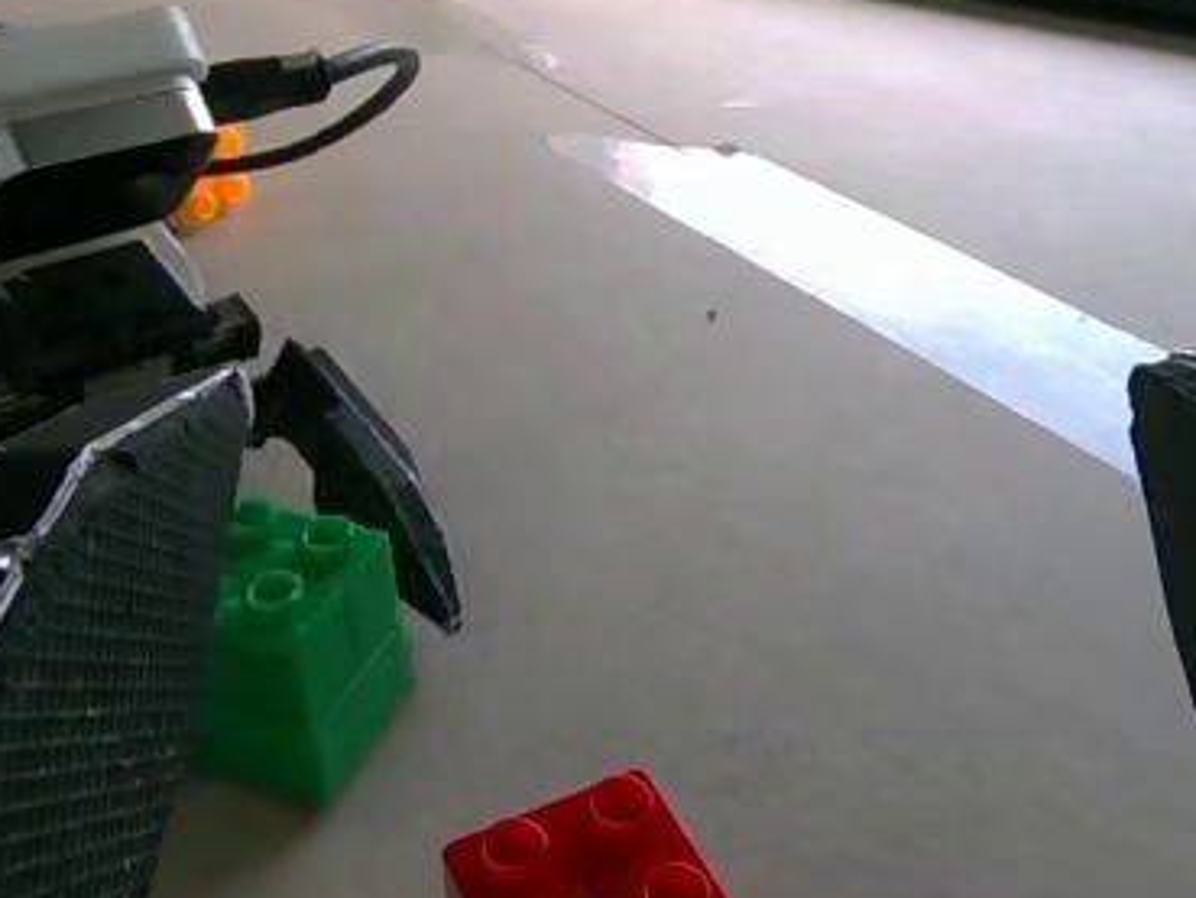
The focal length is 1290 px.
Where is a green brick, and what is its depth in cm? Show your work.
Position in the image: (312, 675)
Endpoints: (290, 793), (333, 521)
Apparent size = sqrt((333 - 290)^2 + (793 - 521)^2) = 275 px
Physical size ≈ 4.7 cm
Distance = focal length * physical size / apparent size = 1290 * 4.7 / 275 = 22.0 cm
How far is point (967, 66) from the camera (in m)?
0.56
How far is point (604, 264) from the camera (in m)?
0.40
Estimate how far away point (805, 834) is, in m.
0.21
